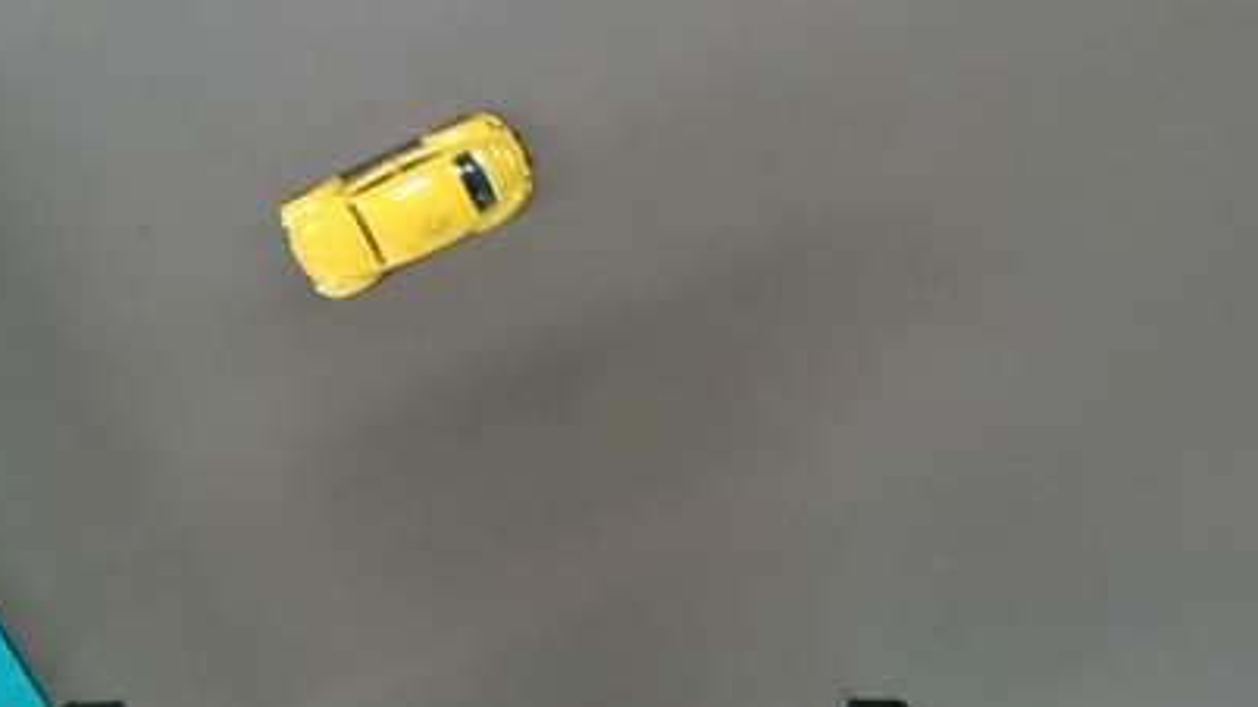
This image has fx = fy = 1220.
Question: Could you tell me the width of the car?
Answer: 4.4 centimetres

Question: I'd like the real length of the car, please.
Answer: 10.6 centimetres

